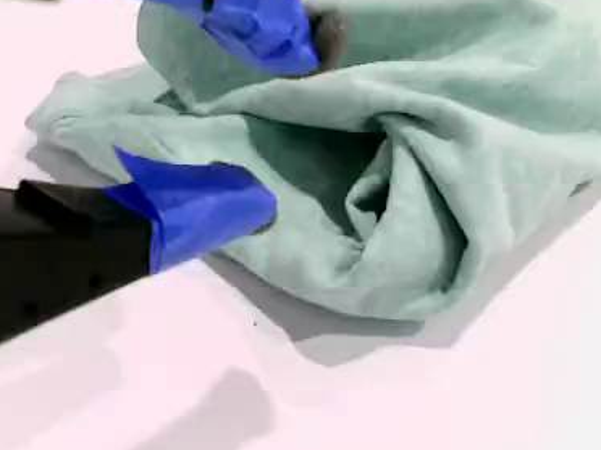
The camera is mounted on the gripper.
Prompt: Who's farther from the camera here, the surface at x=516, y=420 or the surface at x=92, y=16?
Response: the surface at x=92, y=16

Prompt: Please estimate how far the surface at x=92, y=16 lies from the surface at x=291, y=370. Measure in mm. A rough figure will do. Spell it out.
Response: two hundred one millimetres

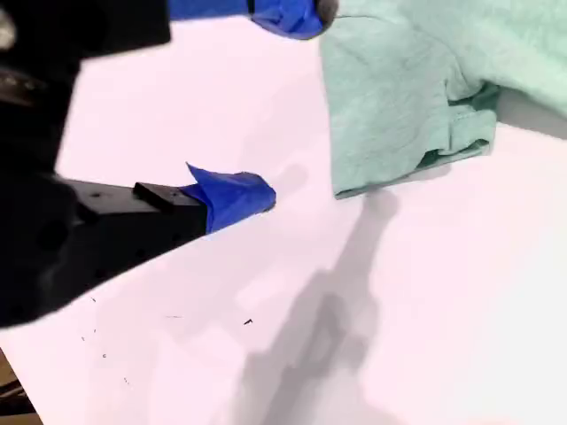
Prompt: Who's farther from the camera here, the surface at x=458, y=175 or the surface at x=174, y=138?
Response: the surface at x=174, y=138

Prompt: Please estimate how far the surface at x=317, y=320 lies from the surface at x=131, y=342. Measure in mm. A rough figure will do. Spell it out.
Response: one hundred thirty millimetres

